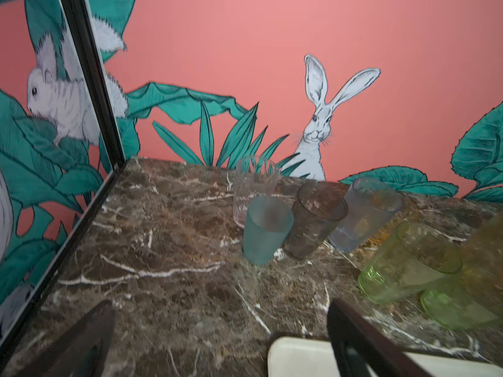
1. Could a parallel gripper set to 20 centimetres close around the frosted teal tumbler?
Yes.
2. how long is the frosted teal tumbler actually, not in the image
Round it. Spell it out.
Thirteen centimetres.
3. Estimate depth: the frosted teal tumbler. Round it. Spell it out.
Thirty-six centimetres.
